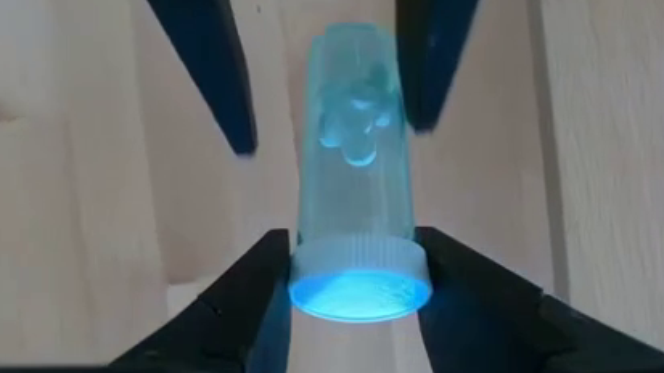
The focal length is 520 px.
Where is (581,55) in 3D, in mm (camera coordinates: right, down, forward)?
(89, -47, 190)

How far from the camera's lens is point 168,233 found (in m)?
0.318

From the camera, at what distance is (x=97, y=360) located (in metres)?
0.318

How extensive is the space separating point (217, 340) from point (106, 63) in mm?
293

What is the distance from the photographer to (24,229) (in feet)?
1.014

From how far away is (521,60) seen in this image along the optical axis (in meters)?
0.335

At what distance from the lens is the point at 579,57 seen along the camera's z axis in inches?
7.47

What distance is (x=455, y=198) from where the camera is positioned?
33.6 cm

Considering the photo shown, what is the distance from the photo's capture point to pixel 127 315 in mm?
319

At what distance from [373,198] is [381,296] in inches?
0.68

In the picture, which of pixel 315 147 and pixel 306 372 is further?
pixel 306 372

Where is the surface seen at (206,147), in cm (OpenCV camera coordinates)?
(-7.8, -2.5, 31.8)

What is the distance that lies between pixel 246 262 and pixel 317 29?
260mm

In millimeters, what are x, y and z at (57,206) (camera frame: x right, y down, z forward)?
(-171, 12, 310)

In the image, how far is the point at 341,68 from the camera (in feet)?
0.359

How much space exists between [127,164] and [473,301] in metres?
0.281

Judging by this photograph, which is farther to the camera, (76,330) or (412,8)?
(76,330)

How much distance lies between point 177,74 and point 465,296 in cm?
27.5

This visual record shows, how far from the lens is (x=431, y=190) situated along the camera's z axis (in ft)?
1.096

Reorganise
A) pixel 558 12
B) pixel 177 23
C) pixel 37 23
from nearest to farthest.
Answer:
1. pixel 177 23
2. pixel 558 12
3. pixel 37 23

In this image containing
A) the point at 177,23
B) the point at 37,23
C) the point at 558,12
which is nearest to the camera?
the point at 177,23

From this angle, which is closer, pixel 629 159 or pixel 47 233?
pixel 629 159
